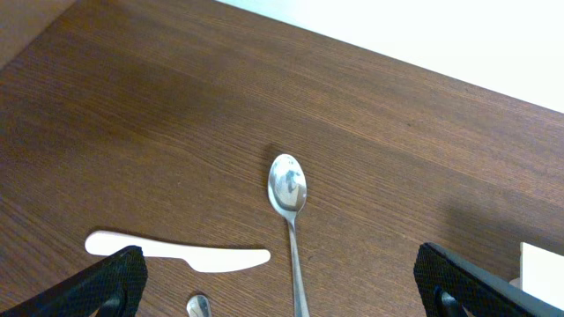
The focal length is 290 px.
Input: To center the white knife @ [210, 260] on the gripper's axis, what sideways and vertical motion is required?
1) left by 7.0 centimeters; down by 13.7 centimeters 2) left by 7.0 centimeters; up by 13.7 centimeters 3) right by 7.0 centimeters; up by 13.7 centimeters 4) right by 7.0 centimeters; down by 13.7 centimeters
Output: 1
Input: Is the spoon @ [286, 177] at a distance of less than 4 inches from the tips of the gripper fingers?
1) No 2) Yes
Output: 1
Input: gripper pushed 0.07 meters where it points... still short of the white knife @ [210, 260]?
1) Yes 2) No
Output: 1
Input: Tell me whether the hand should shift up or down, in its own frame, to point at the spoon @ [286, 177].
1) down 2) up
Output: 1
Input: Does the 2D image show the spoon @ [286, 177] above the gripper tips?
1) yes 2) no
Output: 1
